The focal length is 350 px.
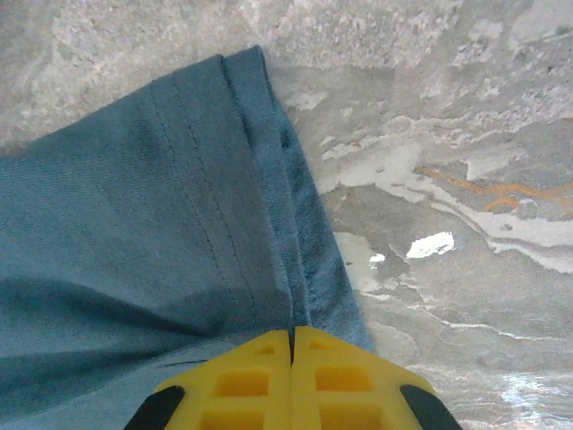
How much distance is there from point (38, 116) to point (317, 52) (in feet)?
0.27

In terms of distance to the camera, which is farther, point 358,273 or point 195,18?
point 358,273

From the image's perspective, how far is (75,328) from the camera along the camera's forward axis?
0.12 m

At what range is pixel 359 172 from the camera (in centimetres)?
9.5

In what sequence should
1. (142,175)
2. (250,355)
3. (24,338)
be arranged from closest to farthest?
(250,355) < (142,175) < (24,338)

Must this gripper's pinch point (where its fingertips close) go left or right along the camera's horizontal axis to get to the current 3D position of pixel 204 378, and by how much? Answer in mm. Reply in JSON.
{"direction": "left", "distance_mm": 17}

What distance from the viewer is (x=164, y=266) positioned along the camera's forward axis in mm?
110

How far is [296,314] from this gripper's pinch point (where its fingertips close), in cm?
1.5

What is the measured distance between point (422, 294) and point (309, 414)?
0.06 meters

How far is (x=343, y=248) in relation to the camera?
0.10 m

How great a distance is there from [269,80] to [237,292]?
6.3cm

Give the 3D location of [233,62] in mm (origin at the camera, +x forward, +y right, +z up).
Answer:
(87, -14, 38)

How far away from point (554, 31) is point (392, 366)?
0.08m

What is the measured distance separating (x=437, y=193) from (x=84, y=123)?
0.325 ft

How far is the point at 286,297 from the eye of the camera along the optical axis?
106 millimetres

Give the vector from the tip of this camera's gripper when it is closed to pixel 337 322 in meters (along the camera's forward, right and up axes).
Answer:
(0.018, 0.015, 0.001)

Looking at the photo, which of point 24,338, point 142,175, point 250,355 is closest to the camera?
point 250,355

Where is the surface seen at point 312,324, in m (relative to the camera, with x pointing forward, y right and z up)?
(0.111, 0.008, -0.035)

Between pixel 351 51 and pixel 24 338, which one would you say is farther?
pixel 24 338

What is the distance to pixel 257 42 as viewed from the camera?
0.09 metres

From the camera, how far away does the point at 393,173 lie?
0.09 m

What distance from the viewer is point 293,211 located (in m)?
0.10

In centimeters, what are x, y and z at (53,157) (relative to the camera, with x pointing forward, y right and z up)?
(9.8, -6.6, 1.6)

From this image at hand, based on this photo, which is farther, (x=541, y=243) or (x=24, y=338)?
(x=24, y=338)

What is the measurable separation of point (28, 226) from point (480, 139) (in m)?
0.13

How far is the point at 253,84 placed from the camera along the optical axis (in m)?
0.09

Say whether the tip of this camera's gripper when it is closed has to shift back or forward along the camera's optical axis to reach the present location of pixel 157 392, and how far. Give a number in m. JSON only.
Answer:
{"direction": "back", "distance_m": 0.031}
